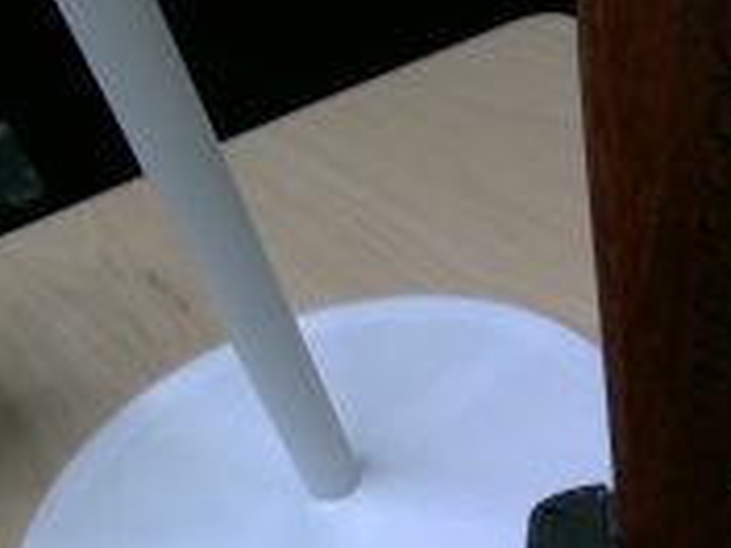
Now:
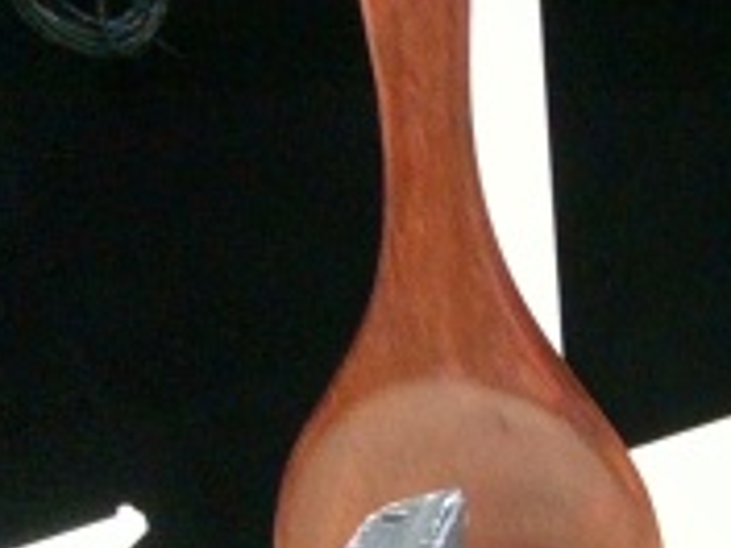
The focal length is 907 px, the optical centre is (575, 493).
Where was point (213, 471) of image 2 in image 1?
out of view
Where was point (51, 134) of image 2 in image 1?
out of view
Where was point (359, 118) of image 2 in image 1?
out of view
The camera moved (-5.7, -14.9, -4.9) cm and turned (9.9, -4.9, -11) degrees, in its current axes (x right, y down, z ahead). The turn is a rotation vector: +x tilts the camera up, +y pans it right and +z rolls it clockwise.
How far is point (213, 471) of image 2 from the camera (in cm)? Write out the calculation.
In image 1: out of view, so can't triangulate
Estimated depth ≈ 104.0 cm
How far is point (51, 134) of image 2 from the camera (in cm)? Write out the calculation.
In image 1: out of view, so can't triangulate
Estimated depth ≈ 80.9 cm
